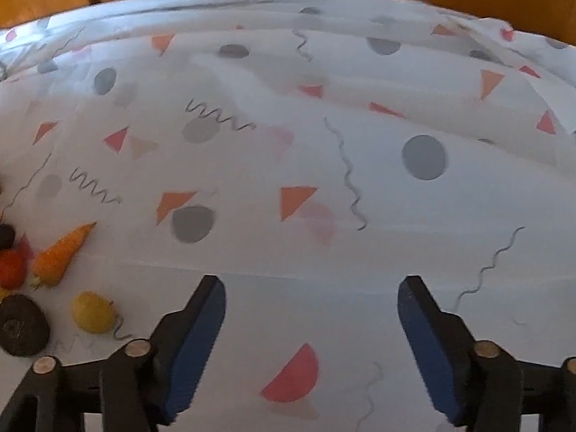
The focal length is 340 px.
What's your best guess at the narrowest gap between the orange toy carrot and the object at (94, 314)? 3.3 cm
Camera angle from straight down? 29°
